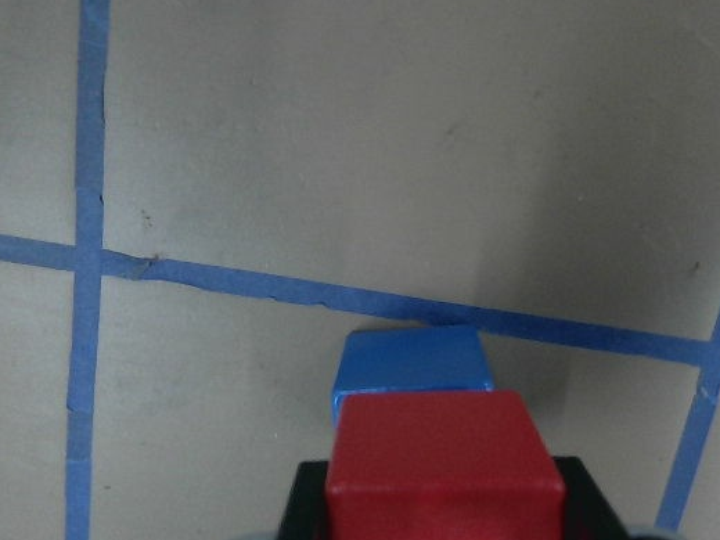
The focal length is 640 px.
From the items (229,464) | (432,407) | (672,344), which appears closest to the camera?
(432,407)

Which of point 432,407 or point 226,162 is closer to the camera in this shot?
point 432,407

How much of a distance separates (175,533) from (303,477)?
15.0cm

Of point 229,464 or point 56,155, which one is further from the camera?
point 229,464

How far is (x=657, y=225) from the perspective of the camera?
0.728ft

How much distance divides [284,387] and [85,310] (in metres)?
0.08

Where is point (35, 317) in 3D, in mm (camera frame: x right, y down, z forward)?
(-121, 18, 246)

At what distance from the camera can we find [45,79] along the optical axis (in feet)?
0.73

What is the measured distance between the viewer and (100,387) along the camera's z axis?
0.25 metres

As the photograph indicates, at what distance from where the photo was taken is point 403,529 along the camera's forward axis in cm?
13.4

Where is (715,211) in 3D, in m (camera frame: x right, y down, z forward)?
(0.124, -0.021, 0.219)

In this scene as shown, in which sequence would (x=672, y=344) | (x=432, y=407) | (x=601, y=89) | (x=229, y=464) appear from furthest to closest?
(x=229, y=464)
(x=672, y=344)
(x=601, y=89)
(x=432, y=407)

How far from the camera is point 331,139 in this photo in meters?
0.22

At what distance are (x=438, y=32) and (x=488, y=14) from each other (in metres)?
0.02

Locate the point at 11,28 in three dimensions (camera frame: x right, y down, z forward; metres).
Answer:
(-0.116, -0.081, 0.219)

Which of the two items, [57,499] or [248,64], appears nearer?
[248,64]

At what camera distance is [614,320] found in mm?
232

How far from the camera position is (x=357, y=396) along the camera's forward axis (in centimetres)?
17.5

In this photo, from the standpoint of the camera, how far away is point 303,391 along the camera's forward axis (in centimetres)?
24.7

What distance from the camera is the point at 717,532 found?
25.3 cm

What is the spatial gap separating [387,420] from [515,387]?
97mm

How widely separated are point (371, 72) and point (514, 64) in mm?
48

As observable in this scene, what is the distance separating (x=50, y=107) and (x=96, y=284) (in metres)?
0.06
